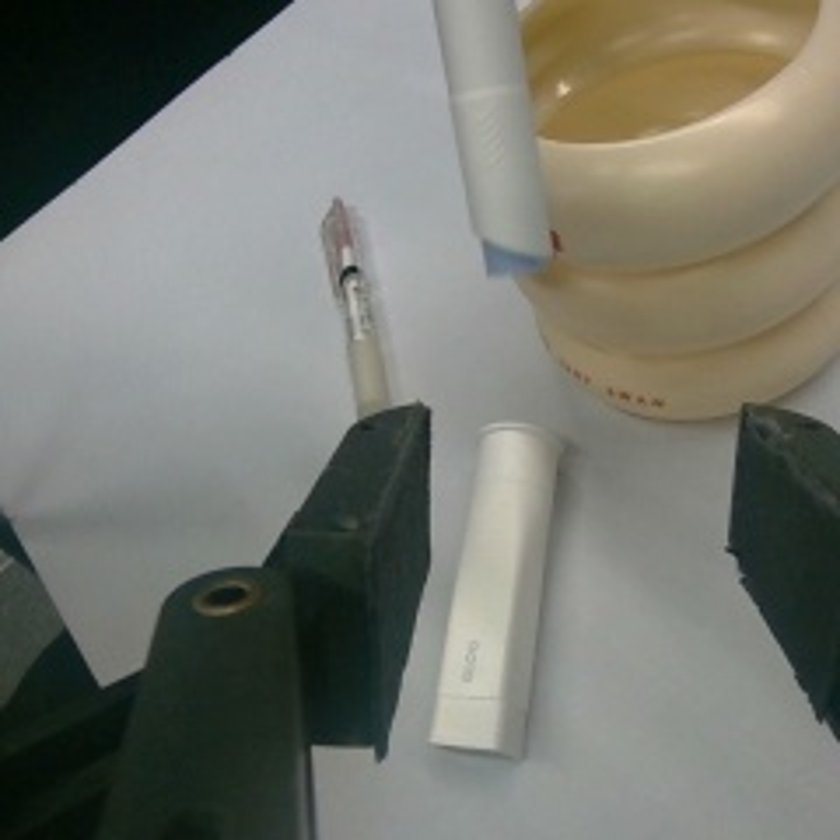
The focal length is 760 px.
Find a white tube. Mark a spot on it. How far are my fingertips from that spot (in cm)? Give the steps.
Where the fingertips would meet: at (576, 463), depth ≈ 11.2 cm
White tube: at (477, 722), depth ≈ 18.3 cm
Ahead = object depth − fingertip depth = 18.3 − 11.2 = 7.1 cm
Right of the fingertips ≈ -1.8 cm
Down from the fingertips ≈ 6.7 cm
Distance = √(ahead² + right² + down²) = √(7.1² + (-1.8)² + 6.7²) = 9.9 cm
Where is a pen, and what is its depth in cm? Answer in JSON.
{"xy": [341, 239], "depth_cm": 32.6}
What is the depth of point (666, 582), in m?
0.207
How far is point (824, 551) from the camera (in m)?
0.077
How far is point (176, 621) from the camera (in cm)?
6.6
